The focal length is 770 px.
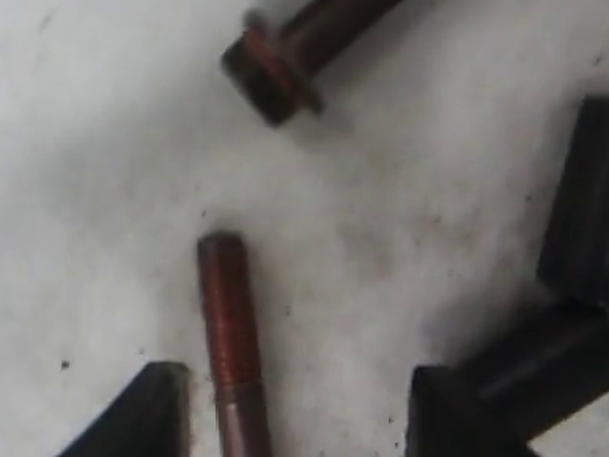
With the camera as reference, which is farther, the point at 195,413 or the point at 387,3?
the point at 195,413

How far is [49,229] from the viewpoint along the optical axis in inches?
5.73

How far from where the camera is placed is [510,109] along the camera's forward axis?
14.5 cm

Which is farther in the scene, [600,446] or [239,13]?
[600,446]

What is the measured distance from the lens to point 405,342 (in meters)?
0.156

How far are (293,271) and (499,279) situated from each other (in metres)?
0.040

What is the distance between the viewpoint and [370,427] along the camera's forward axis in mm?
160

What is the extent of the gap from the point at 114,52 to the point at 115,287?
0.146ft

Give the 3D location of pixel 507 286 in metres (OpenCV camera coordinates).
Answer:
(0.040, 0.011, 0.154)

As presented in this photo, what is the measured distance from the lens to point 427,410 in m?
0.107

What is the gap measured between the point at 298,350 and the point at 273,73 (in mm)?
58

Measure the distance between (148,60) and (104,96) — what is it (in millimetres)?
10

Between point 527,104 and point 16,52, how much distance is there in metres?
0.093

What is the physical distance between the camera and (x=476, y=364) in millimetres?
148

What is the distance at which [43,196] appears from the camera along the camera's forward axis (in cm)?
14.4

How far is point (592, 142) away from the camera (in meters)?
0.134

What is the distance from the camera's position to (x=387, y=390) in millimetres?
158

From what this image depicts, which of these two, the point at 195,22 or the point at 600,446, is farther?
the point at 600,446

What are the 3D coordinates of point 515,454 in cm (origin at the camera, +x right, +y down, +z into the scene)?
(2.4, 2.5, 8.9)

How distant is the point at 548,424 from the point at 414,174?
0.170 feet

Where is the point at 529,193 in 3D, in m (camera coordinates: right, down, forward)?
(0.043, -0.007, 0.149)
